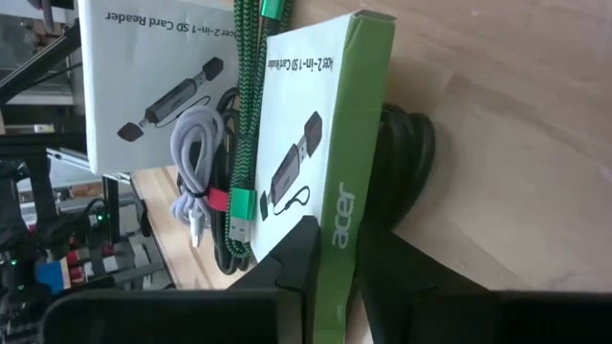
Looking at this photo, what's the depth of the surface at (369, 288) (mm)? about 86mm
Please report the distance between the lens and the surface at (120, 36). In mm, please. about 149mm
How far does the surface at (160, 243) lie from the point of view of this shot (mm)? about 438mm
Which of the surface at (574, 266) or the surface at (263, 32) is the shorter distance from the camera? the surface at (574, 266)
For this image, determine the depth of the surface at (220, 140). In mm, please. about 183mm
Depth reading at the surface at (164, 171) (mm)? about 372mm
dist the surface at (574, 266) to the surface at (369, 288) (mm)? about 55mm
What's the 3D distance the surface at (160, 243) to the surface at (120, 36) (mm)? about 353mm
